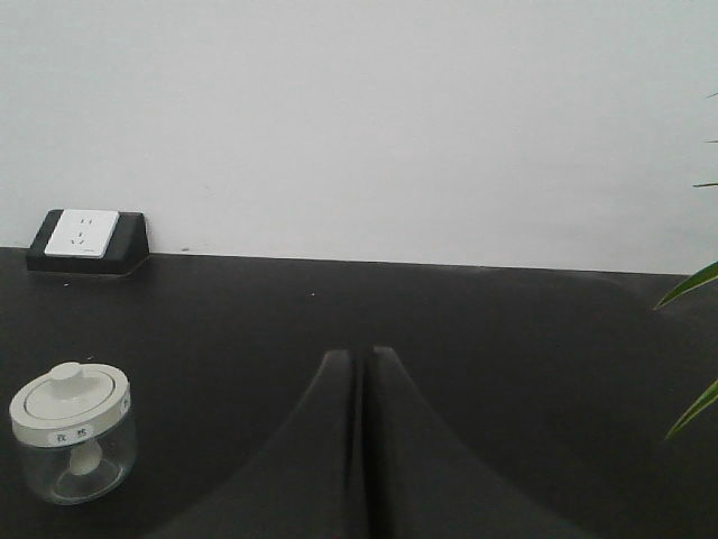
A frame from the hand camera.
Would the surface at x=441, y=444 be farther from the viewpoint than the surface at x=572, y=346? Write 1 for yes and 0 for no.
0
How far do you reckon the jar located at x=73, y=431 is from the surface at x=572, y=346? Measure in inches. No need to be exact. Digits only.
21
Is it the case that the surface at x=200, y=339 is closer to the camera than the jar located at x=73, y=431? Write 1 for yes and 0 for no.
0
What is the true 3D distance from the surface at x=200, y=339 to the surface at x=441, y=444? Measure in inches. No need to be exact. Digits only.
24
For this image, determine the depth of the surface at x=383, y=320. Measure in inches. No need to be exact. Digits only.
28
At what distance from the camera does the surface at x=420, y=405 appear? Measure in inches. No need to be exact. Digits only.
4
Is it the case that the surface at x=673, y=259 is closer to the camera than the surface at x=39, y=414? Write 1 for yes and 0 for no.
0
How far is the surface at x=420, y=405 from the surface at x=673, y=259? Measure in inches. No need to be exact. Digits only.
36
